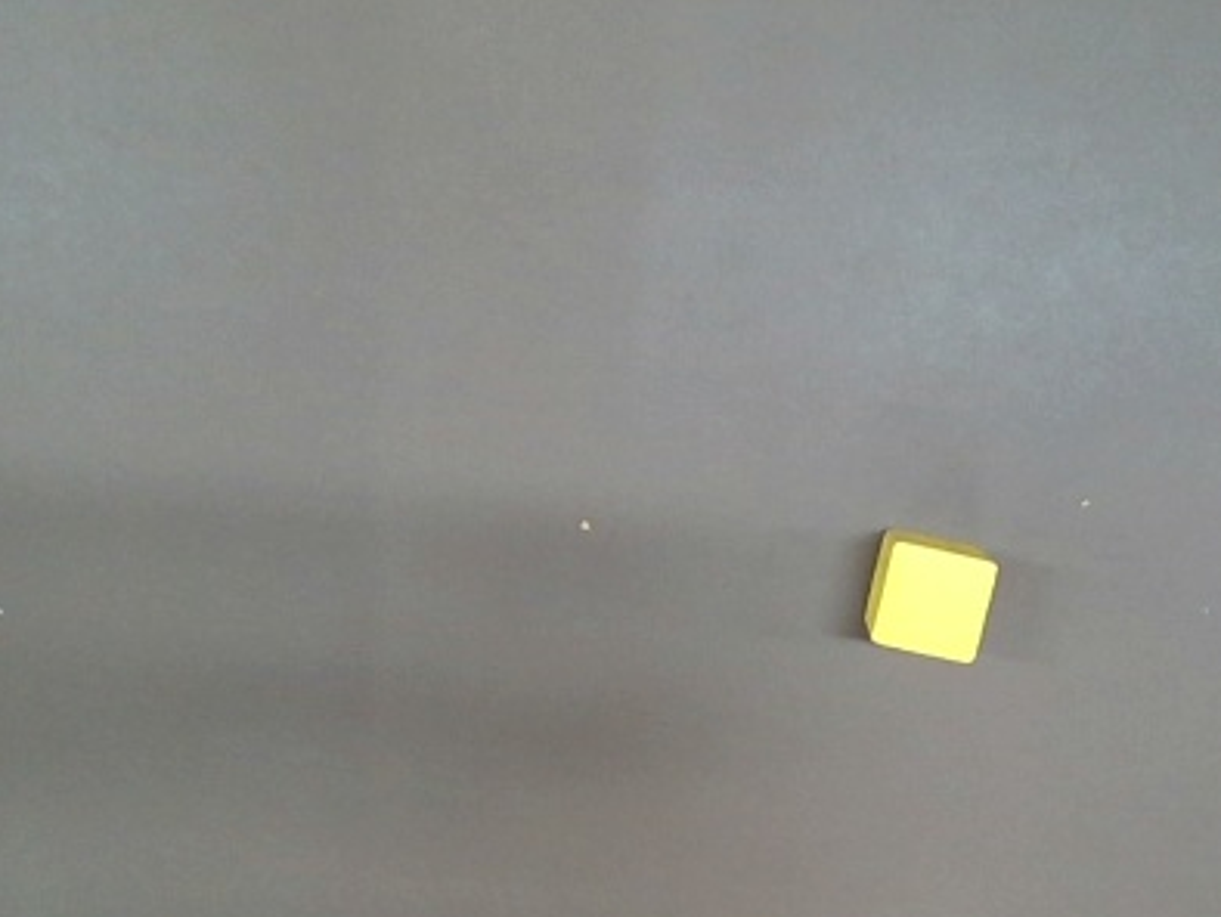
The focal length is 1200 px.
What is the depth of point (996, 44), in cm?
54.5
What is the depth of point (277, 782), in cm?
64.1
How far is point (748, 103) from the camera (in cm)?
55.6
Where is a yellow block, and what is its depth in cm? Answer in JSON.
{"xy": [931, 583], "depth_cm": 55.4}
